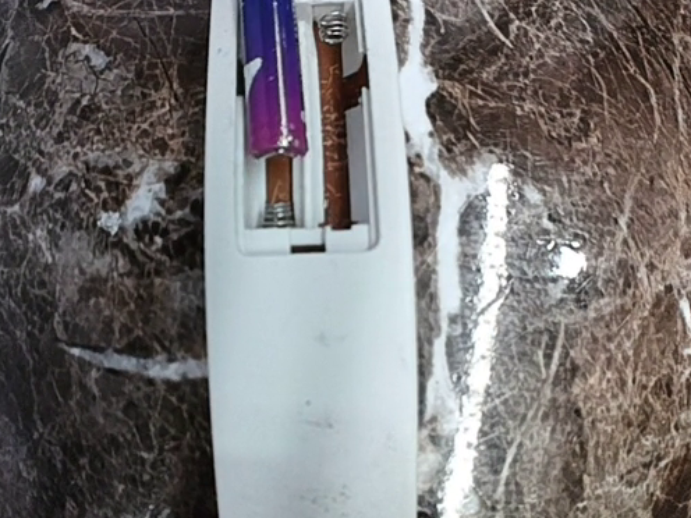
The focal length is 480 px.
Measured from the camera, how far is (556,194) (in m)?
0.109

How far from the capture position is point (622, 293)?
0.106 meters

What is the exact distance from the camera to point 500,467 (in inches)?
3.84

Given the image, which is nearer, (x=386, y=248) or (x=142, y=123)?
(x=386, y=248)

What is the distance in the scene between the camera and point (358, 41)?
8.6 cm

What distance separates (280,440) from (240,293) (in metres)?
0.025

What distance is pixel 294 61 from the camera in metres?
0.079

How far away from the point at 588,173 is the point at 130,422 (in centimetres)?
12.5

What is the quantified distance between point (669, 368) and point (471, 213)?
69 mm

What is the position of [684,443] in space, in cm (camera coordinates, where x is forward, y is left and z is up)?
(10.1, -9.4, -4.8)

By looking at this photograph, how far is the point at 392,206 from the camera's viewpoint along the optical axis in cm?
8.1

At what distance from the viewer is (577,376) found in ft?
0.335

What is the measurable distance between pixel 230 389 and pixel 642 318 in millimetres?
100

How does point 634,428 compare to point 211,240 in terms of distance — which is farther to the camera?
point 634,428

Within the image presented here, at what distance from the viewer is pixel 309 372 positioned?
76 millimetres

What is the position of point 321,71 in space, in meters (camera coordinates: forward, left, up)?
(0.089, 0.004, 0.037)

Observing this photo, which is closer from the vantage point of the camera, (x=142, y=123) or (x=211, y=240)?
(x=211, y=240)

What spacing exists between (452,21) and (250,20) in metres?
0.062

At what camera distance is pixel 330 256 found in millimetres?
79

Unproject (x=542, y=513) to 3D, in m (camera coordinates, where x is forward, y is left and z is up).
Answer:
(0.096, -0.048, -0.059)

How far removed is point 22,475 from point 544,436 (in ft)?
0.411
